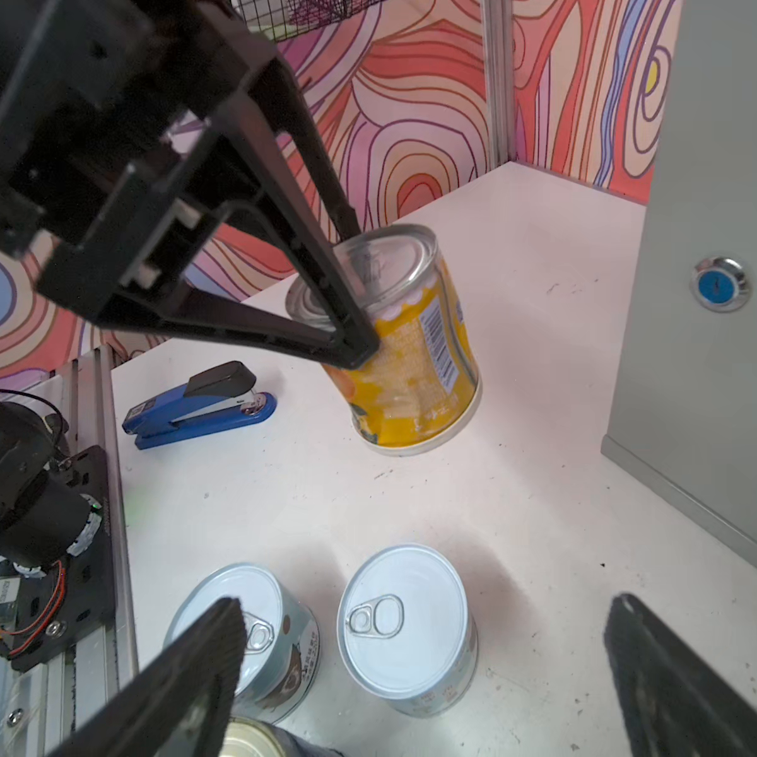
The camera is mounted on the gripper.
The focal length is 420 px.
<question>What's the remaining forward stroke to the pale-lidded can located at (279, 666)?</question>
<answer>Around 88 mm.</answer>
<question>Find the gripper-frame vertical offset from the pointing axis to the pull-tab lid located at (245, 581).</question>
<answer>142 mm down.</answer>
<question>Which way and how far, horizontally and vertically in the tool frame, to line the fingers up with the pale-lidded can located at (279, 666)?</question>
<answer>82 mm left and 164 mm down.</answer>
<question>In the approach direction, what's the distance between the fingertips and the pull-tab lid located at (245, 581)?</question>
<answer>Around 125 mm.</answer>
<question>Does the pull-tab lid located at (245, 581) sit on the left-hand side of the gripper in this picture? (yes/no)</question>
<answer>Yes.</answer>
